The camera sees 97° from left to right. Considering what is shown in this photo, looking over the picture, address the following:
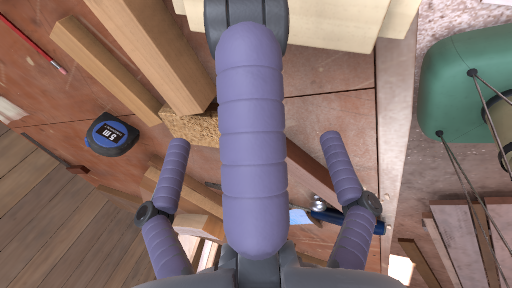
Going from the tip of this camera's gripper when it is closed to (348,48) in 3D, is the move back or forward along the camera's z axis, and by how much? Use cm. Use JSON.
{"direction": "forward", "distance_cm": 2.7}

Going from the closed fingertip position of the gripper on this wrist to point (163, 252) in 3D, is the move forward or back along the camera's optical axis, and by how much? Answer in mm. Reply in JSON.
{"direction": "back", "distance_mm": 34}

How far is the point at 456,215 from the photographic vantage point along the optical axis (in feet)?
4.868

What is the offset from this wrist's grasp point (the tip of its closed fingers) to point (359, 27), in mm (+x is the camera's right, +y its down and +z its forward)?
(69, -53, 15)

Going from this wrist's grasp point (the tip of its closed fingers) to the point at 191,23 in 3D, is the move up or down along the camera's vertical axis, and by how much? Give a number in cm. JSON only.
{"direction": "up", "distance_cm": 7.6}

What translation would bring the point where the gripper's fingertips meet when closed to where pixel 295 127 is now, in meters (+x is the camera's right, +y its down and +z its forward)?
(0.051, 0.001, 0.152)

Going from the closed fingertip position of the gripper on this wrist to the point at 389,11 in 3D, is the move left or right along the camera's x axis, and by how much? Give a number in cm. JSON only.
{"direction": "right", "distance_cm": 8.7}

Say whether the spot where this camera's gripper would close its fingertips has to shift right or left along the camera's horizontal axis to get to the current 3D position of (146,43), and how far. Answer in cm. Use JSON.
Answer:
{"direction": "left", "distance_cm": 9.9}

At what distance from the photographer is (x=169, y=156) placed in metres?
0.137

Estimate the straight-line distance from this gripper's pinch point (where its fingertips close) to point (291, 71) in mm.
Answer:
114

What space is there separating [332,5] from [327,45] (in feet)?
0.084

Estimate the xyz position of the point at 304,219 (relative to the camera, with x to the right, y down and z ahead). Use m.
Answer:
(0.102, 0.159, 0.476)

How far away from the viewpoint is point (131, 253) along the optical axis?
256.6cm

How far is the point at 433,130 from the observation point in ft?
3.227

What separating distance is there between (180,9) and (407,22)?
17.1cm

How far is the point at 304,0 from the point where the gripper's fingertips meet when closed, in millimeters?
79

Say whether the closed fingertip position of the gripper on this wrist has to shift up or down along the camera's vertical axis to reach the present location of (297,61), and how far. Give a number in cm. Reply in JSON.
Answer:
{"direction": "up", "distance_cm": 5.7}

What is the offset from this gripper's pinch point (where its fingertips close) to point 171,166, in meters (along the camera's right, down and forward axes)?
(-0.048, 0.035, 0.002)

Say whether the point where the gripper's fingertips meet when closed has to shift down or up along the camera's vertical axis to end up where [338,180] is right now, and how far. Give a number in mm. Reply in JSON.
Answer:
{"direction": "down", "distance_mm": 43}
